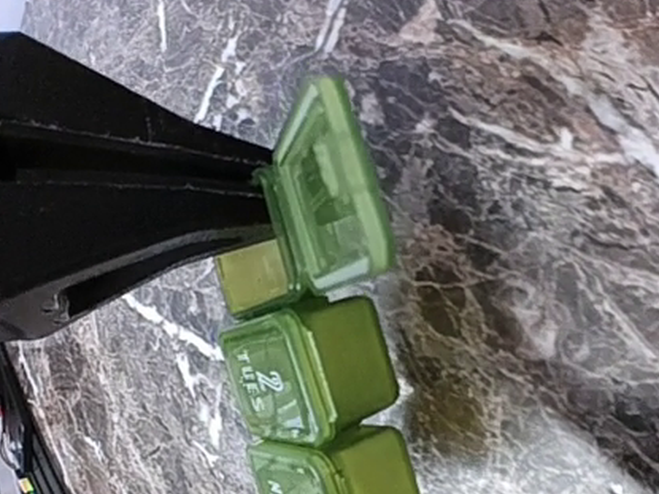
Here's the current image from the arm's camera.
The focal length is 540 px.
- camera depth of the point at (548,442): 11.5 cm
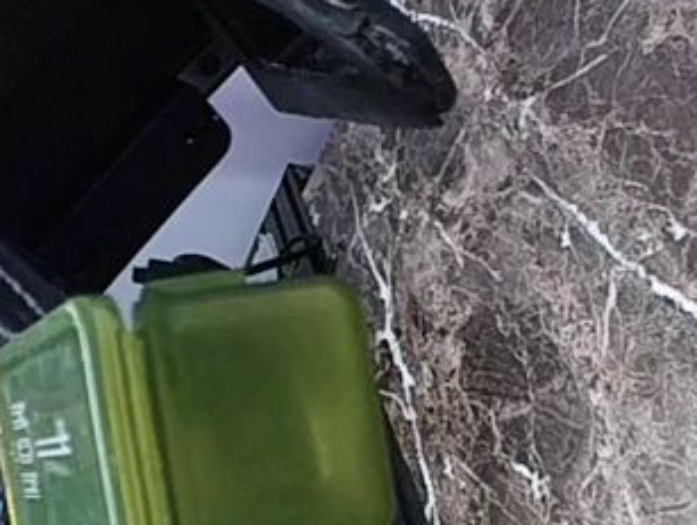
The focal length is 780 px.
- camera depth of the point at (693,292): 29.7 cm
